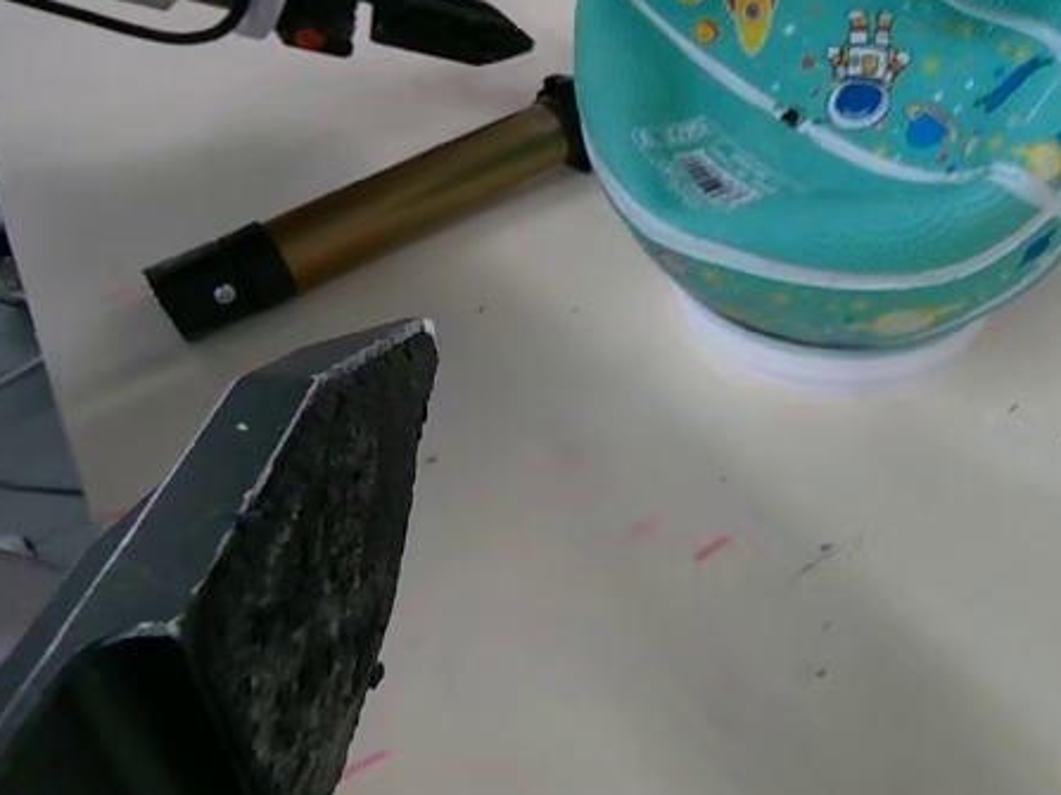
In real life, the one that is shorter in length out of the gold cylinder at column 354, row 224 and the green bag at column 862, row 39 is the gold cylinder.
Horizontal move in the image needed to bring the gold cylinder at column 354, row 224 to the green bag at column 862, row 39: right.
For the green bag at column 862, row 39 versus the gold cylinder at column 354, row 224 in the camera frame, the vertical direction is up.
